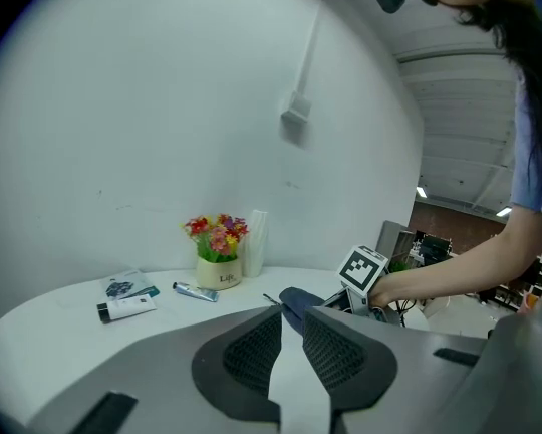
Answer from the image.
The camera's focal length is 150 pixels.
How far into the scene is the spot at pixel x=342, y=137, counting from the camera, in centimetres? 62.3 centimetres from the camera.
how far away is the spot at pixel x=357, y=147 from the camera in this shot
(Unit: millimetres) The spot at pixel x=357, y=147 sits about 688 millimetres away.
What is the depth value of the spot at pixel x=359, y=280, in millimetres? Roughly 209 millimetres.
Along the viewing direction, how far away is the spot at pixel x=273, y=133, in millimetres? 479 millimetres, roughly.
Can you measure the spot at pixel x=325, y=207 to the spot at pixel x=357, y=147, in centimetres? Around 38.7 centimetres, point to point.
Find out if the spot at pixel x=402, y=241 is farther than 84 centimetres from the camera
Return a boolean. true
